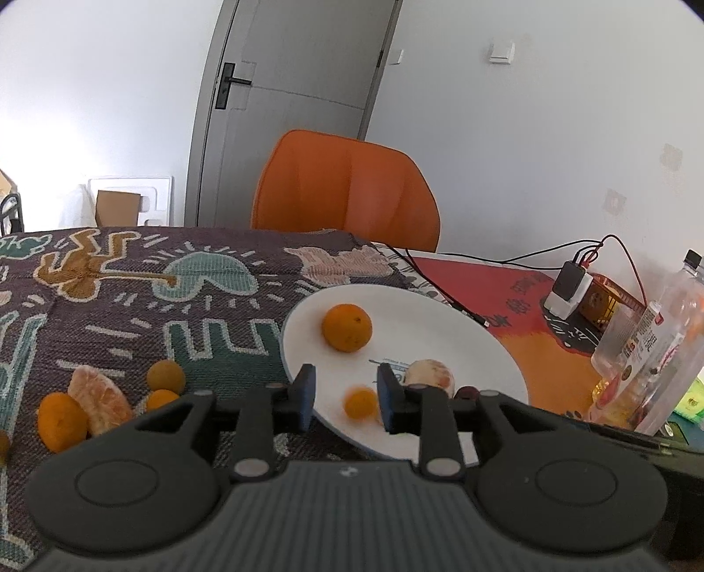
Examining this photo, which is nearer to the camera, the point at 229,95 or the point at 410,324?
the point at 410,324

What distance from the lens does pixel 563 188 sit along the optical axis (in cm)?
70.7

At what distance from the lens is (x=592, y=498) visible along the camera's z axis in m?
0.040

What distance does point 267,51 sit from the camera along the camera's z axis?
47.76 inches

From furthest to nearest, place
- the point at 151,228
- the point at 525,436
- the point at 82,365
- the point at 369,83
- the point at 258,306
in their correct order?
the point at 369,83, the point at 151,228, the point at 258,306, the point at 82,365, the point at 525,436

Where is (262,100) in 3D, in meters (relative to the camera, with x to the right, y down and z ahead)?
(-0.419, -0.937, 1.352)

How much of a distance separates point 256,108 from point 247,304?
1.431m

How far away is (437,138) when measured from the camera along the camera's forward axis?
1.150m

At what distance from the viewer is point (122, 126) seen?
1.125 meters

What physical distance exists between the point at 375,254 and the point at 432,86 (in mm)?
1090

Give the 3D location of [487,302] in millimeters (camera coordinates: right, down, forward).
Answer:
(222, 12, 490)

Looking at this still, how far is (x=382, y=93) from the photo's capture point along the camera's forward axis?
1475mm

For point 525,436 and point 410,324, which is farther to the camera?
point 410,324

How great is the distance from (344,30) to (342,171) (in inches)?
45.63

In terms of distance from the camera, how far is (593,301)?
0.545m

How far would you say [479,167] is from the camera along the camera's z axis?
978mm

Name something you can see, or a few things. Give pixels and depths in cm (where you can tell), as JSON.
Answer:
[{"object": "small blurred orange", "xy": [361, 403]}, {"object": "orange chair", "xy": [348, 189], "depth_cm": 78.8}, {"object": "peeled citrus", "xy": [429, 374], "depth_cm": 25.9}, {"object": "white plate", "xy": [440, 317], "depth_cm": 32.7}, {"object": "clear plastic bottle", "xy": [651, 352]}, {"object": "dark red fruit", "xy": [467, 392]}]

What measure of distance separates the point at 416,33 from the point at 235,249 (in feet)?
4.899
